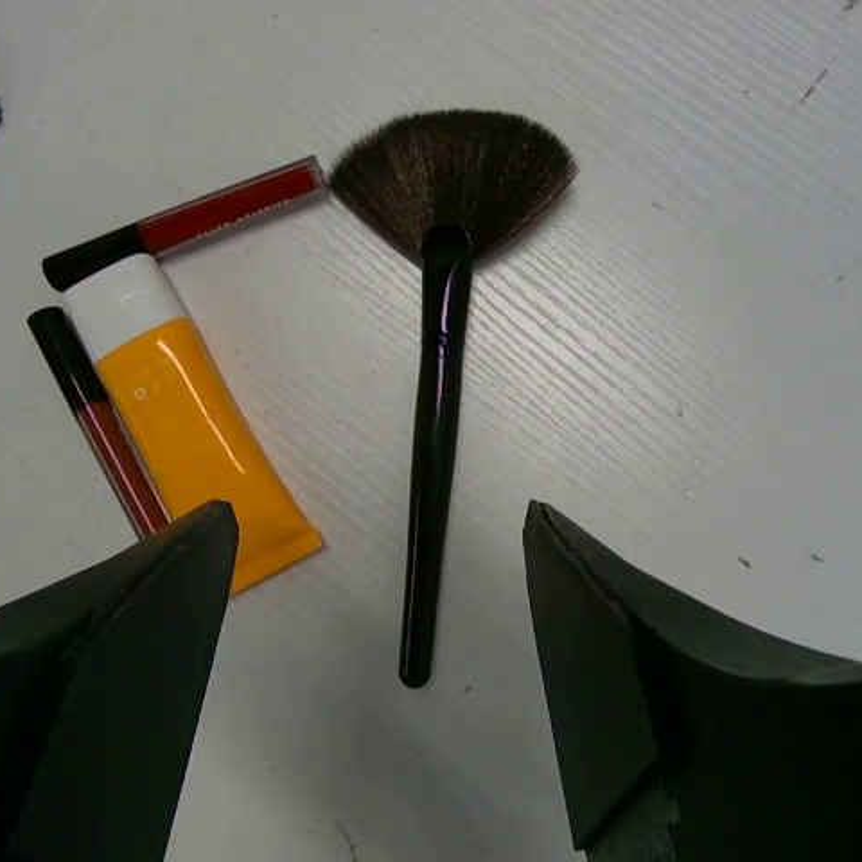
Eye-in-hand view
Q: Measuring the tube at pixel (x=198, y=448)'s sideways offset from the gripper along the camera's left-to-right axis, is it negative or positive?
a: positive
b: negative
A: b
Q: In the camera's view, which direction should the gripper travel to get farther from the tube, right or left?
a: right
b: left
A: a
